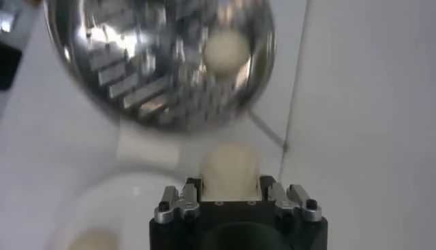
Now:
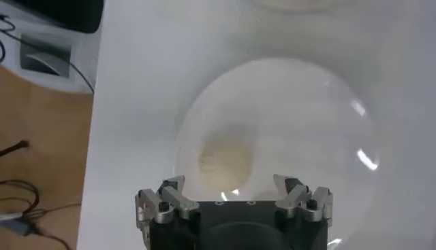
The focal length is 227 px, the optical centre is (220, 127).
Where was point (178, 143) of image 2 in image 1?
[49, 238]
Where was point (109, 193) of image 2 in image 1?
out of view
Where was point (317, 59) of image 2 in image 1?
[173, 172]
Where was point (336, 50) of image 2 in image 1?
[187, 166]
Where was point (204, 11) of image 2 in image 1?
[88, 135]
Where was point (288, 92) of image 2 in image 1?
[147, 197]
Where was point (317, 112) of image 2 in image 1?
hidden
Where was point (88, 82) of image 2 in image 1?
out of view
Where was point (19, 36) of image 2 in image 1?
out of view
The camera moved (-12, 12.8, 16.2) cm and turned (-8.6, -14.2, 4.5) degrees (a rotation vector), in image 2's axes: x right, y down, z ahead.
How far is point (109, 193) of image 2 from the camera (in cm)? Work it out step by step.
In image 1: out of view, so can't triangulate
Depth by eye: about 32.9 cm
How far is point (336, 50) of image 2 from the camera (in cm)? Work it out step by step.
In image 1: (187, 166)
Lens distortion: small
With the camera's turn undone = (187, 166) rotated by (8.6, 14.2, -4.5) degrees = (245, 132)
Parallax in x = 245 - 336 = -91 px
Pixels from centre = 245 - 220 = 25 px
Depth = (focal length * move right - pixels from centre * move ahead) / parallax = (227 * (-12) - 25 * 16.2) / (-91) = (-2724 - 405) / (-91) = -3129 / (-91) = 34.4 cm
